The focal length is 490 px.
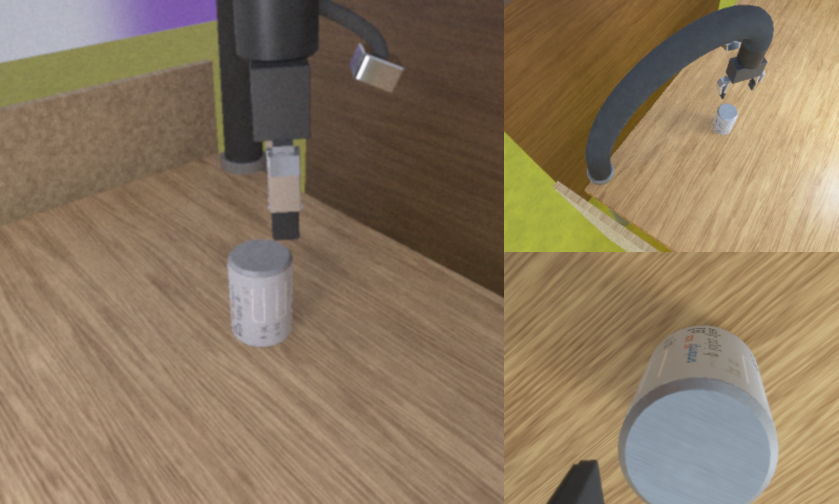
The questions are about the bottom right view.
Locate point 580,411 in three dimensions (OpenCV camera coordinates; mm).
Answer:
(-61, 23, 338)

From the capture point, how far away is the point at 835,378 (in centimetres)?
31.5

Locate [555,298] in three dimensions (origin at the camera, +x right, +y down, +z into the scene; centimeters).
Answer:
(-7.2, -4.9, 31.4)

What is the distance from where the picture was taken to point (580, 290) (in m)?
0.311

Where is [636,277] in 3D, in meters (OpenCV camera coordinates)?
(-0.021, -0.062, 0.305)

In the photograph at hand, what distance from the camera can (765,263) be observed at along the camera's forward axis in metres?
0.296

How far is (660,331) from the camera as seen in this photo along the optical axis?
0.315 metres

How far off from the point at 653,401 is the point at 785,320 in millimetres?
132

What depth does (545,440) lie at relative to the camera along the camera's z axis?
0.347 metres

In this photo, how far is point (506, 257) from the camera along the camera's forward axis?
1.012 ft

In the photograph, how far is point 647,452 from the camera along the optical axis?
221 mm

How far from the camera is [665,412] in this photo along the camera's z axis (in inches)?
8.41

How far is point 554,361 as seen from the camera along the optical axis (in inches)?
12.91
